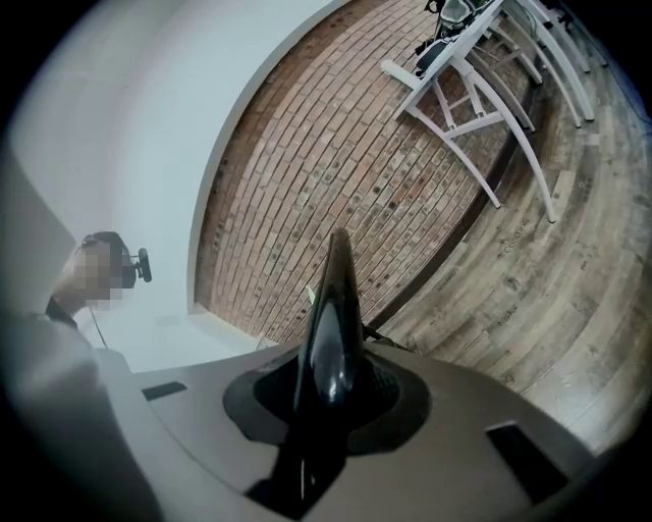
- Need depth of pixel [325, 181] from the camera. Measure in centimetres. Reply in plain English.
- The range from the camera to pixel [325, 181] is 68.9 centimetres.
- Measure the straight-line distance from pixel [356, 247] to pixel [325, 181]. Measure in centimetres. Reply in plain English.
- The direct distance between pixel [356, 247] and pixel [325, 181] works out to 36.7 centimetres.
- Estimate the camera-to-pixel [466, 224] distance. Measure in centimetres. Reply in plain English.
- Relative to the camera, pixel [466, 224] sits at a depth of 70.0 centimetres.
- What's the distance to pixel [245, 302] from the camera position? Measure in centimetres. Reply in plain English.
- From the viewpoint of this photo, pixel [245, 302] is 103.6 centimetres away.
